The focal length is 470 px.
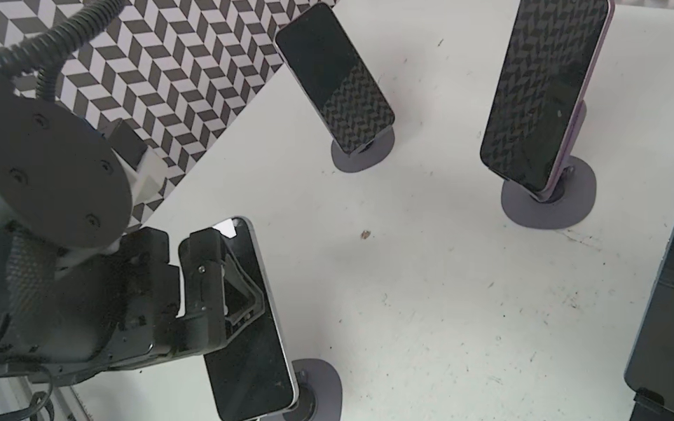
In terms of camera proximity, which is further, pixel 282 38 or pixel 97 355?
pixel 282 38

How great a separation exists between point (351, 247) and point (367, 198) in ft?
0.199

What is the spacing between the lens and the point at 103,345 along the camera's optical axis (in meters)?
0.247

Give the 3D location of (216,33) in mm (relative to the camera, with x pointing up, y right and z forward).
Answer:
(254, -180, 711)

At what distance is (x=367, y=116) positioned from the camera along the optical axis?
523mm

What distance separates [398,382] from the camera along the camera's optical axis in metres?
0.408

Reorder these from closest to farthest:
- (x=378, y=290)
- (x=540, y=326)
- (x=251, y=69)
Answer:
(x=540, y=326), (x=378, y=290), (x=251, y=69)

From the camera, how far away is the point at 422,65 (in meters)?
0.617

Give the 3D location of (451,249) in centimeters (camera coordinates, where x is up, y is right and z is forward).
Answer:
(-3.5, 11.3, 45.7)

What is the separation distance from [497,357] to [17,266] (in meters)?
0.347

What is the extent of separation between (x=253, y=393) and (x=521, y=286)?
241 millimetres

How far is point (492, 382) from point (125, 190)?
1.039 ft

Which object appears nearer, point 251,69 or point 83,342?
point 83,342

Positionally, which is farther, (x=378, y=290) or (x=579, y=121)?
(x=378, y=290)

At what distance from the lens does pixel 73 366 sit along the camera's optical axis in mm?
248

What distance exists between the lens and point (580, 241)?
16.17 inches

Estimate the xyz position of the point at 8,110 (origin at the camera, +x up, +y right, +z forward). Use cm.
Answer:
(3.0, -10.4, 14.8)

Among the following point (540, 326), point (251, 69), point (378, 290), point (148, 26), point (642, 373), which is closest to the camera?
point (642, 373)

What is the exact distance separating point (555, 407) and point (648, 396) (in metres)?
0.066

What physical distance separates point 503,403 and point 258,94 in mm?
536

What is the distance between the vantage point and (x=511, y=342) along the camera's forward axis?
0.388 metres

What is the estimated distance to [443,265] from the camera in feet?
1.477

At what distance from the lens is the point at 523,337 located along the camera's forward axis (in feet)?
1.269
